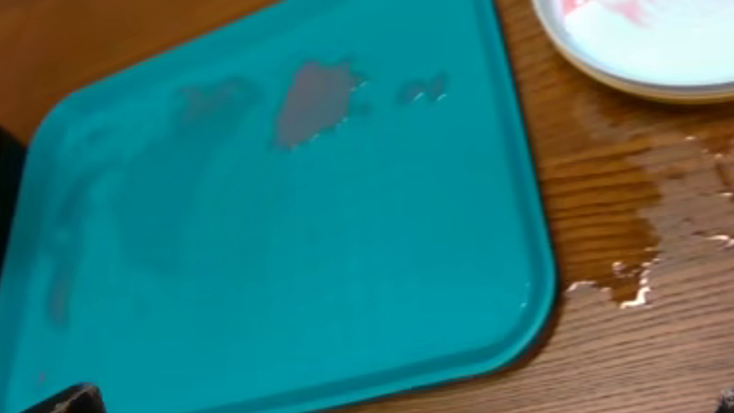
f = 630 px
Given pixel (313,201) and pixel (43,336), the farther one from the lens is pixel (43,336).
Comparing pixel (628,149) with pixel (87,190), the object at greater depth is pixel (87,190).
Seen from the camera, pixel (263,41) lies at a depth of 492 millimetres.
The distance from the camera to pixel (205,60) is 514 millimetres.
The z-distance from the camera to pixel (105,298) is 457 millimetres.
